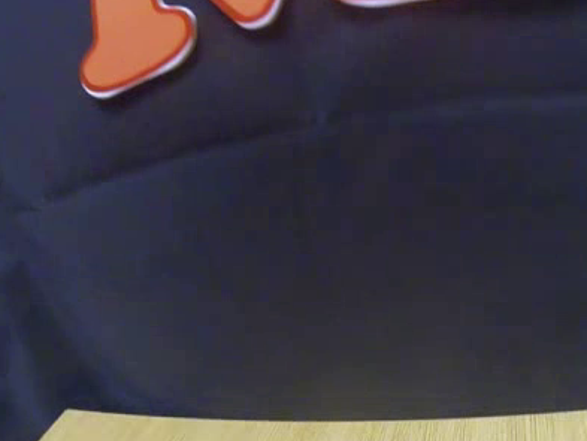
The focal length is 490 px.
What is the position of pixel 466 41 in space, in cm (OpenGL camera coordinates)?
(8.5, 11.8, -24.1)

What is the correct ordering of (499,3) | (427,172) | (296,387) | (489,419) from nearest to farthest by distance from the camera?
(499,3), (427,172), (489,419), (296,387)

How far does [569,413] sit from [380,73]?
0.338 metres

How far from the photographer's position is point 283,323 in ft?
1.276

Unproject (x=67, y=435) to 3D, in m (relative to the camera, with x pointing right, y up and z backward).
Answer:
(-0.343, -0.295, -0.559)

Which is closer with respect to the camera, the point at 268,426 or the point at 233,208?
the point at 233,208

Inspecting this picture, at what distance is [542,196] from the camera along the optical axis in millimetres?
261

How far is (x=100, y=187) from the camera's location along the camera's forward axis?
15.73 inches

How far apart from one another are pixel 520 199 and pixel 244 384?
32.2cm

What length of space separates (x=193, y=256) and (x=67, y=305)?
208mm

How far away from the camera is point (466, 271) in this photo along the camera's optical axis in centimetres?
30.5

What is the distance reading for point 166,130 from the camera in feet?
1.139

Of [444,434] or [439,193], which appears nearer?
[439,193]

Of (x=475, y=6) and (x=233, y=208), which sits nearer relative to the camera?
(x=475, y=6)

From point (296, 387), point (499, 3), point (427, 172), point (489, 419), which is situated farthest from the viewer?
point (296, 387)

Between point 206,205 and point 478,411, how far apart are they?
298 millimetres

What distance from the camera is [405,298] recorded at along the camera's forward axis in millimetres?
334

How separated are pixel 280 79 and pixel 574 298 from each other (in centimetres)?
25.6

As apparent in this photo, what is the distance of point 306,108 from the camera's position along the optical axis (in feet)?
0.981

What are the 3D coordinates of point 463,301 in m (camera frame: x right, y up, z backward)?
(0.119, -0.063, -0.317)

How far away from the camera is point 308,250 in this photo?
34.6 cm

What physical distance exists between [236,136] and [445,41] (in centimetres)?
15.1

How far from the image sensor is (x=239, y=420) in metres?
0.475
